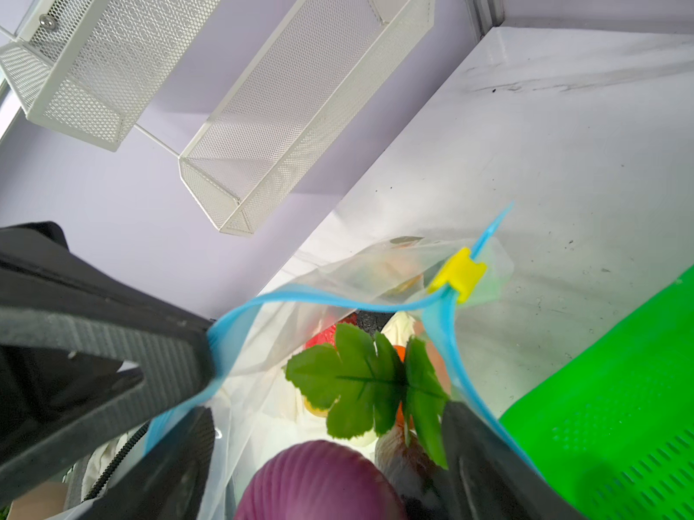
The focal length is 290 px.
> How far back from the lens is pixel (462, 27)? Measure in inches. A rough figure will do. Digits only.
19
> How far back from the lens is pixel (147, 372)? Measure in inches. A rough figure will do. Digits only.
3
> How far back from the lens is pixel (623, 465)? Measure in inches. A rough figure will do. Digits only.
9
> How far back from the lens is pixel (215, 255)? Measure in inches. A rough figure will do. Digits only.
20
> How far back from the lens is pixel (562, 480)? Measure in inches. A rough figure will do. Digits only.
9
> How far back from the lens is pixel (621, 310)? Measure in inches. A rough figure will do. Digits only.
10
